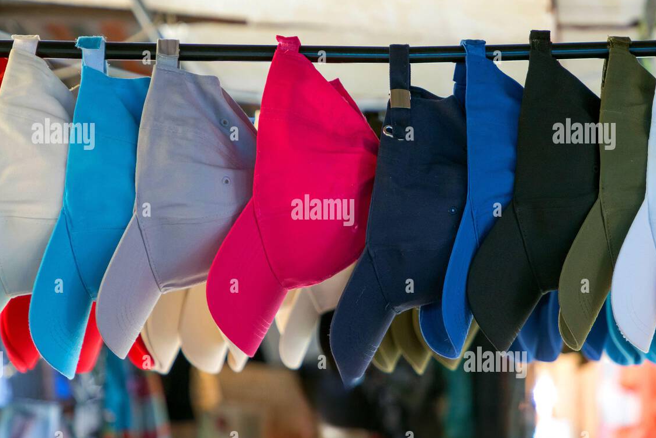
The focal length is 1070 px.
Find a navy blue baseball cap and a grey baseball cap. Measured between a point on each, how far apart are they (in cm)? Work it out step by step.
Navy blue baseball cap: pixel (406, 214), depth ~ 83.6 cm
Grey baseball cap: pixel (176, 195), depth ~ 84.6 cm
Offset across the image ~ 18.1 cm
Depth offset = 84.6 - 83.6 = 1.0 cm
Straight-line distance = sqrt(offset across the image**2 + depth offset**2) = sqrt(18.1**2 + 1.0**2) = 18.1 cm
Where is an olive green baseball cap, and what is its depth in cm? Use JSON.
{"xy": [611, 195], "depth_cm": 82.6}
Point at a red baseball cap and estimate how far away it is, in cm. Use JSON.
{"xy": [295, 198], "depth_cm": 84.0}
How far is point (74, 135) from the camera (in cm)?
84.3
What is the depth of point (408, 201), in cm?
83.7
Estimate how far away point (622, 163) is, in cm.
83.1
